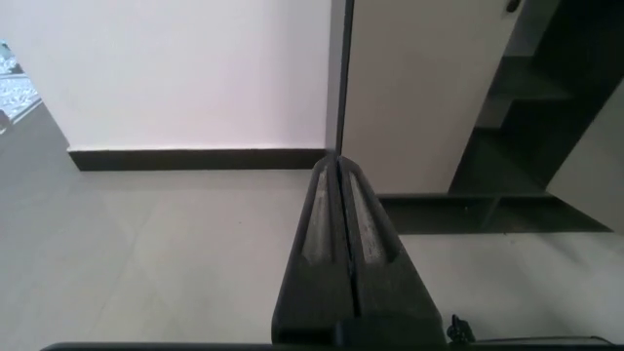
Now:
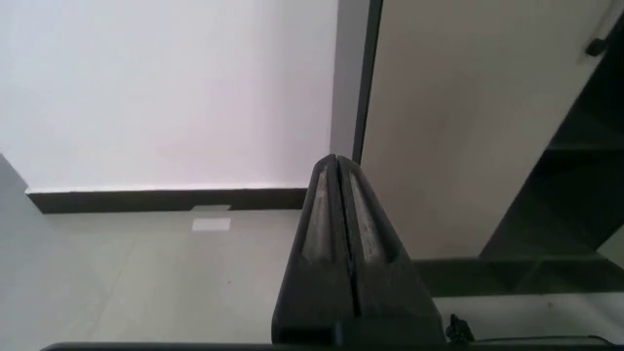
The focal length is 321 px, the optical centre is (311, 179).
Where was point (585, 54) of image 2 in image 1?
[506, 11]
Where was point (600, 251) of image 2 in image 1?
[548, 189]
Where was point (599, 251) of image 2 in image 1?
[547, 189]
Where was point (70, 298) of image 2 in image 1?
[109, 232]
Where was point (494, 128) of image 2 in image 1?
[446, 72]
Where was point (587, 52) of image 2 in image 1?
[507, 9]
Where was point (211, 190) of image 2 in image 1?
[224, 150]
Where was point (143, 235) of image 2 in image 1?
[167, 187]
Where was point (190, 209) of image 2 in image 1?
[208, 168]
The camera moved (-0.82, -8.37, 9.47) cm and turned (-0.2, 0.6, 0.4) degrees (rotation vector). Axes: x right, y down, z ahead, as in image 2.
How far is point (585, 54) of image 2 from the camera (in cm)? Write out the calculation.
Match in image 1: (506, 11)
Lens distortion: small
With the camera's turn undone = (506, 11) rotated by (0.2, -0.6, -0.4) degrees = (501, 9)
Disparity in x = 501 - 585 = -84 px
Pixels from centre = 501 - 311 = 190 px
Depth = (focal length * move right - pixels from centre * move ahead) / disparity = (321 * (-0.82) - 190 * 9.47) / (-84) = (-263.22 - 1799.3) / (-84) = -2062.52 / (-84) = 24.6 cm
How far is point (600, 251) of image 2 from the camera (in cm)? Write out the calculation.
Match in image 1: (548, 189)
Lens distortion: small
With the camera's turn undone = (548, 189) rotated by (0.2, -0.6, -0.4) degrees = (543, 186)
Disparity in y = 186 - 251 = -65 px
Pixels from centre = 186 - 179 = 7 px
Depth = (focal length * move down - pixels from centre * move ahead) / disparity = (321 * (-8.37) - 7 * 9.47) / (-65) = (-2686.77 - 66.29) / (-65) = -2753.06 / (-65) = 42.4 cm
